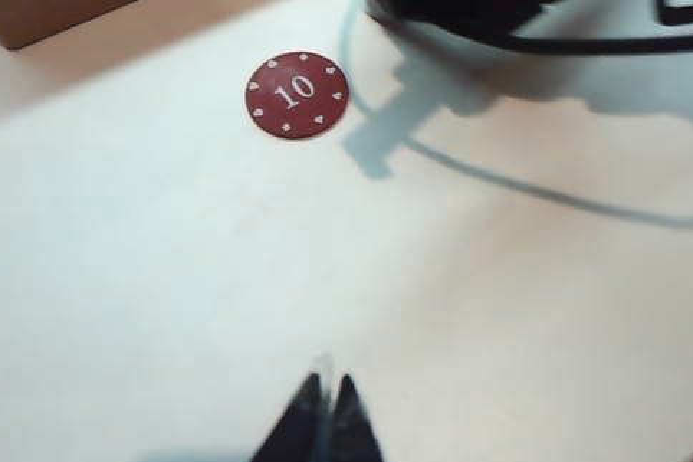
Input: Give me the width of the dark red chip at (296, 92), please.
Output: I'd estimate 0.039 m.
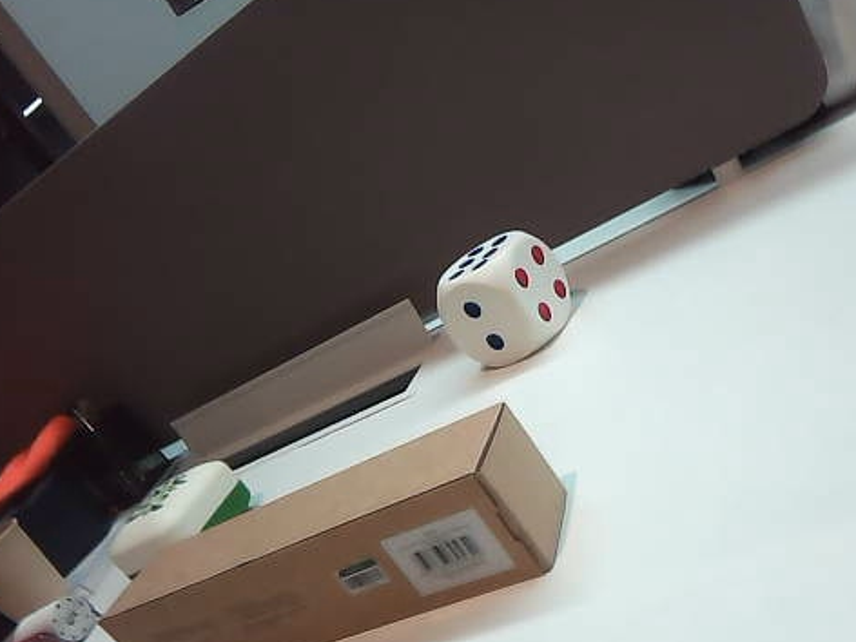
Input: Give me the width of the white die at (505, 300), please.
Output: I'd estimate 0.110 m.
